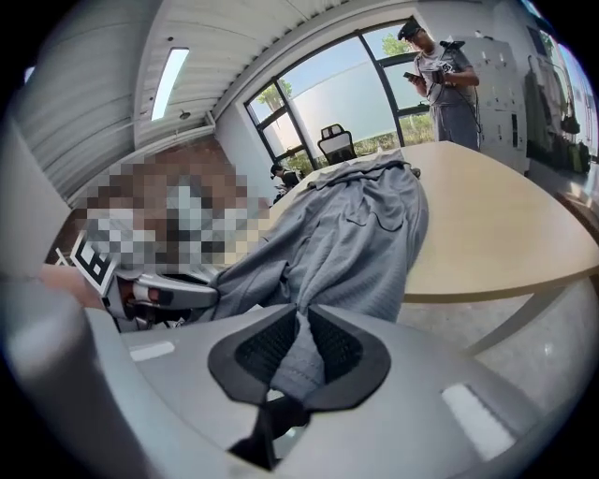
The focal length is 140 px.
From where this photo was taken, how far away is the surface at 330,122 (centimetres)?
203 cm from the camera.
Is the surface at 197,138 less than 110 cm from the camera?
no
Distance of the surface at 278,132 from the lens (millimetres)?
Approximately 2497 mm.
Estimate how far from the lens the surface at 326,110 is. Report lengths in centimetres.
Roughly 192 cm.
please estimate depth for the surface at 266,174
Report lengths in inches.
Roughly 117 in.
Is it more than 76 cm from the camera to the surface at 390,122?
yes
